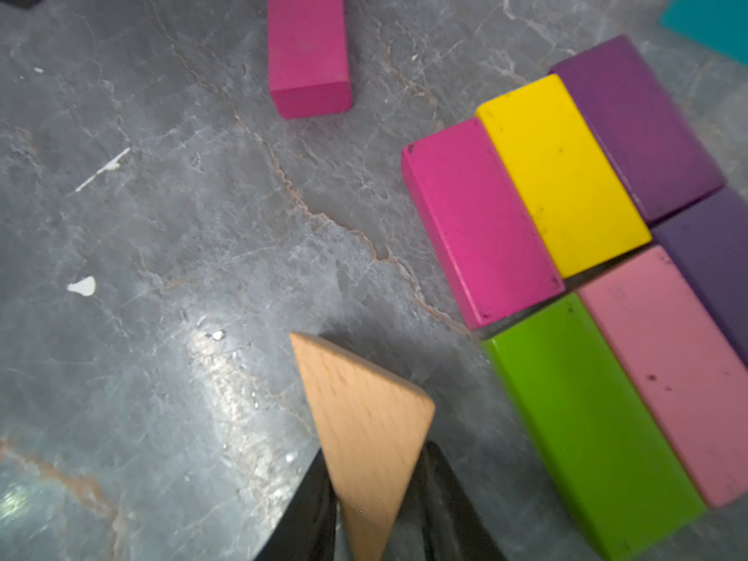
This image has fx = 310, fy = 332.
How far must the arm move sideways so the gripper is aligned with the green brick at (614,466)?
2.4 in right
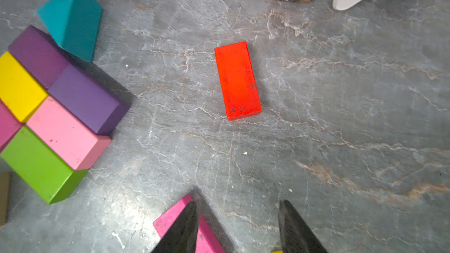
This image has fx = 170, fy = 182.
How far must the arm move sideways so the gripper is aligned with the green brick?
5.9 in left
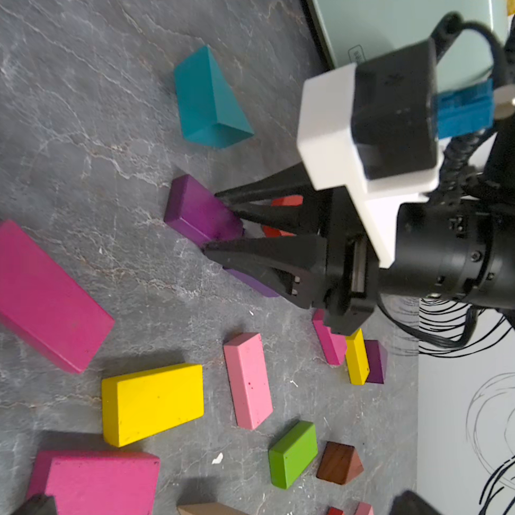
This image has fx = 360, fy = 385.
How far must the arm move sideways so the gripper is aligned with the magenta brick at (7,274)?
3.2 in left
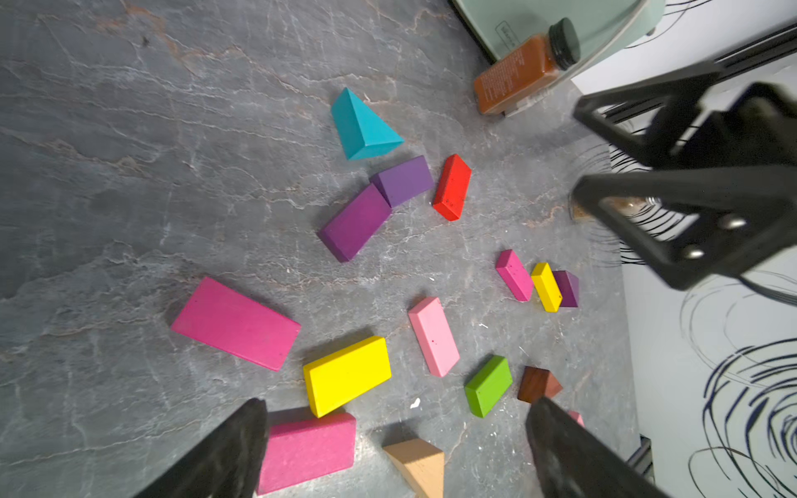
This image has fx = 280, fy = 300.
How far must the arm move sideways so the gripper is aligned with the yellow brick at (355,369)?
1.1 in left
